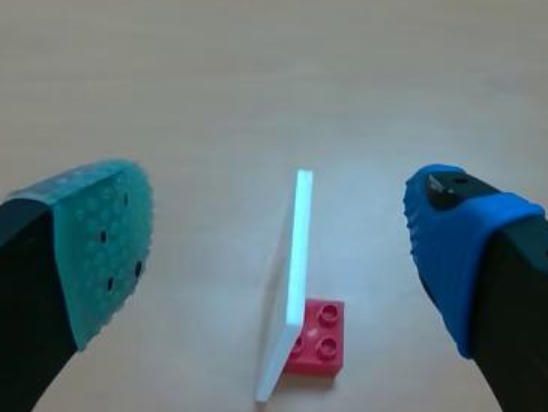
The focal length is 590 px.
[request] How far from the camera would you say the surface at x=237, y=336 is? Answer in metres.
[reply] 0.292 metres
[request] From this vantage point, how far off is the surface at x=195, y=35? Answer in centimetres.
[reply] 38.5 centimetres
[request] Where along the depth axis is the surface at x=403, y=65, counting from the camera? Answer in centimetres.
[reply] 38.0 centimetres
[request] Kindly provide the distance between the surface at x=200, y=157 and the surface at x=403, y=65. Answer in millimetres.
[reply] 148 millimetres
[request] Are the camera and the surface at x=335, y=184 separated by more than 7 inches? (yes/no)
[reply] Yes
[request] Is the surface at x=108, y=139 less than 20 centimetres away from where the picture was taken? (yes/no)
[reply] No
